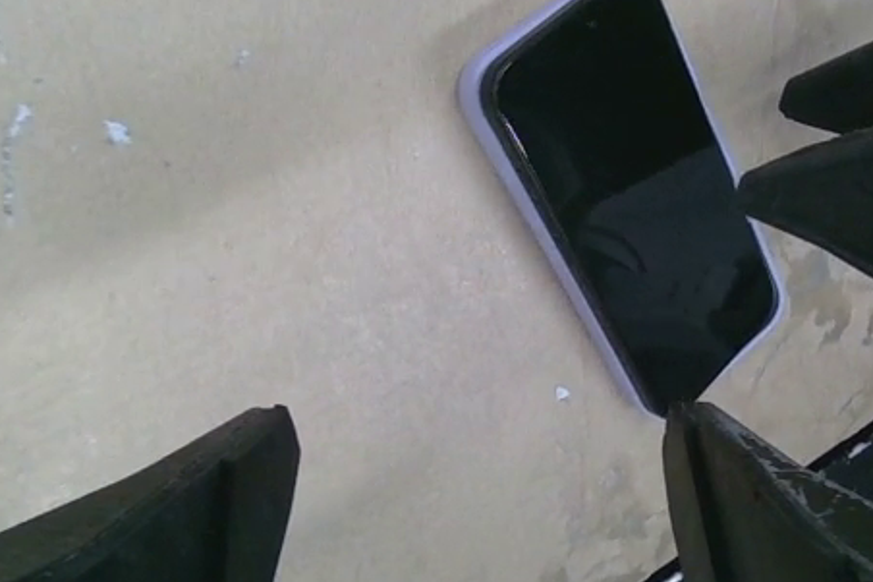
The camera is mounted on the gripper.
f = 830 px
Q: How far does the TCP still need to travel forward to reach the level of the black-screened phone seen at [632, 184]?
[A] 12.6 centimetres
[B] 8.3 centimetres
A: [A]
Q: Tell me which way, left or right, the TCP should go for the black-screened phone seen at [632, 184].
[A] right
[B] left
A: [A]
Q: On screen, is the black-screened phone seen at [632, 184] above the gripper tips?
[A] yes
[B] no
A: [A]
